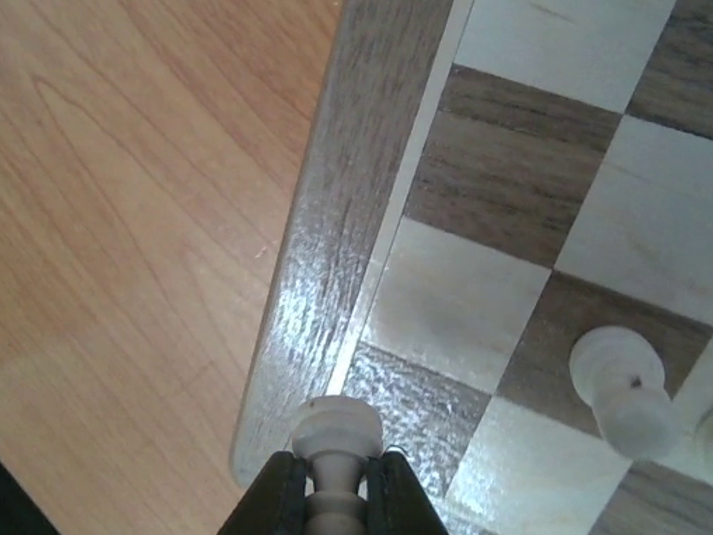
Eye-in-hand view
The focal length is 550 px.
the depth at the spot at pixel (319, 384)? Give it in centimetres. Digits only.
12.7

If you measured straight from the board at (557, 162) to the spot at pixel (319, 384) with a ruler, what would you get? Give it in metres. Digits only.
0.069

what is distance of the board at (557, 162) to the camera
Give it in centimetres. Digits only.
10.1

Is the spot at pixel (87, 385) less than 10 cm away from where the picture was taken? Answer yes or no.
no

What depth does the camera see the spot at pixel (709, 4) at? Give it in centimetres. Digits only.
8.9

